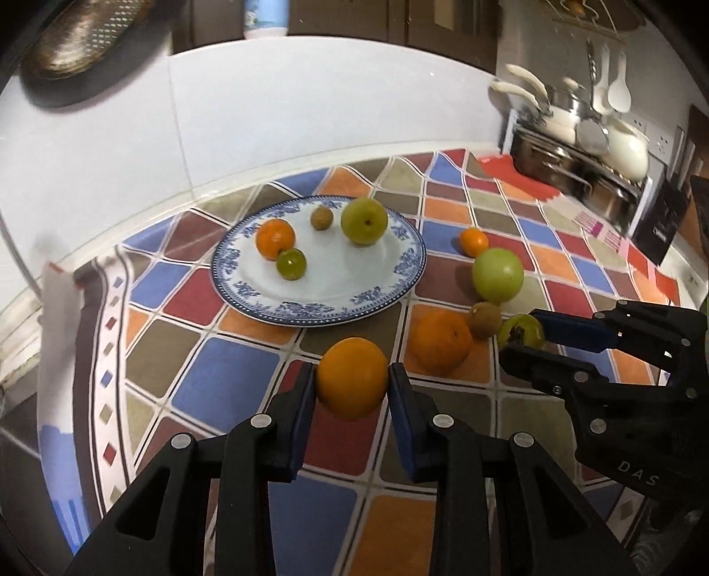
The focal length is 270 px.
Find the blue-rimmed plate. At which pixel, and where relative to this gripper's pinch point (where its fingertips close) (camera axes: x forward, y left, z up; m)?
(310, 306), offset (0.084, 0.032, 0.031)

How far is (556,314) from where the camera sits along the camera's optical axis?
12.7cm

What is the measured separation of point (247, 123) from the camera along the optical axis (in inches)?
10.81

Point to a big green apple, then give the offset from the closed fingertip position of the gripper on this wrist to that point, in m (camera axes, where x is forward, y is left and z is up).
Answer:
(497,275), offset (0.072, -0.122, 0.056)

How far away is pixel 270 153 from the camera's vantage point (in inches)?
12.59

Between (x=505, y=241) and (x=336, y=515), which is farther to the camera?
(x=505, y=241)

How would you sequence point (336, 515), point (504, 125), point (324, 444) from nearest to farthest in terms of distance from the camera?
point (336, 515)
point (324, 444)
point (504, 125)

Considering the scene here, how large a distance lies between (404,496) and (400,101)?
0.510m

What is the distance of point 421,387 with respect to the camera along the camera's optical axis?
174 millimetres

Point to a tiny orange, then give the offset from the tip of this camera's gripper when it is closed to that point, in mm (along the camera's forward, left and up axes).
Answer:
(473,242), offset (132, -129, 97)

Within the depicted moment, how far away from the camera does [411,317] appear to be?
21.8 centimetres

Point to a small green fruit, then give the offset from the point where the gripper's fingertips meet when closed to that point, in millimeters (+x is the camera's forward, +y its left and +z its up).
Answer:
(291, 264), offset (103, 52, 67)

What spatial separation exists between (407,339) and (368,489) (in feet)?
0.372

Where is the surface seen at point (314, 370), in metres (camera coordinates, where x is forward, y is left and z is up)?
(0.117, 0.016, -0.031)

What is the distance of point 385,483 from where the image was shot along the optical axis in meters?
0.129

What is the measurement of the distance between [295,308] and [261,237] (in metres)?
0.086

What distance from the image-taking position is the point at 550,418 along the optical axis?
14.7 centimetres

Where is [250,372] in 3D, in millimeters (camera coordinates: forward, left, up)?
(181, 72, -51)

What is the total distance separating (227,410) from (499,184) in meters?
0.569

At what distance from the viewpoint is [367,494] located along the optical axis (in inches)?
4.92

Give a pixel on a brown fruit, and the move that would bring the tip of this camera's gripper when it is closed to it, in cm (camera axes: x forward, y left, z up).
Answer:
[484, 319], offset (5.9, -10.2, 2.1)

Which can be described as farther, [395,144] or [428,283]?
[395,144]

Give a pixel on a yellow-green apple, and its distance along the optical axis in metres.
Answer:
(364, 221), 0.258 metres
